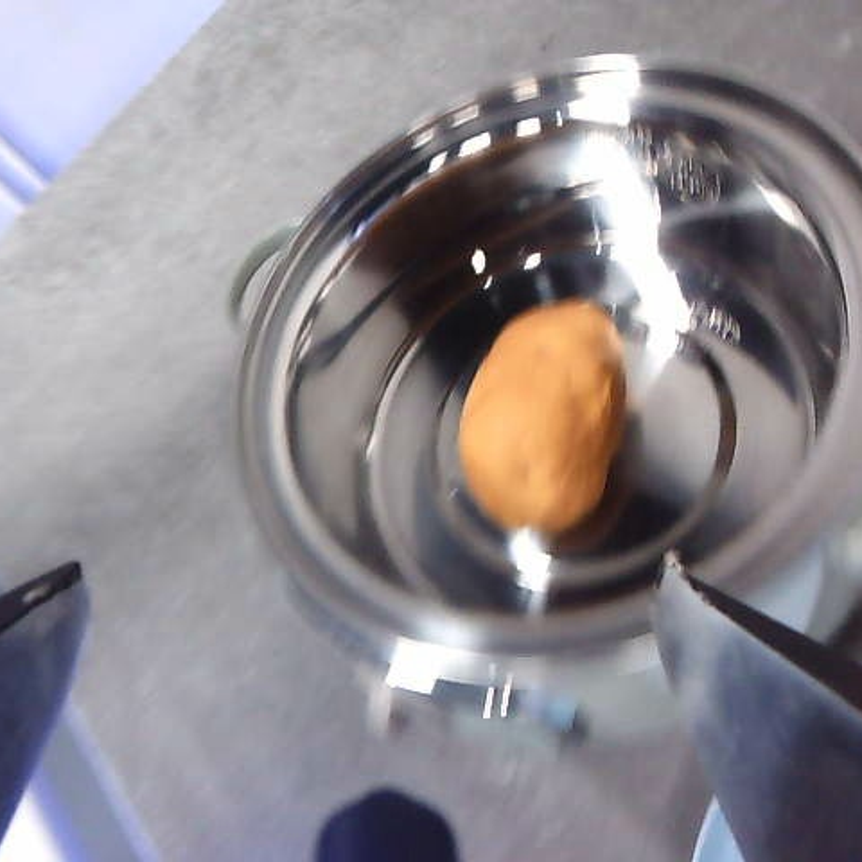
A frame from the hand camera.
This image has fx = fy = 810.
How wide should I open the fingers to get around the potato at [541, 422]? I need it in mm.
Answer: From the image, the width of the potato at [541, 422] is estimated at 60mm.
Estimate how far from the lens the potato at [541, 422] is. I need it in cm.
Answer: Relative to the camera, the potato at [541, 422] sits at a depth of 30.0cm.
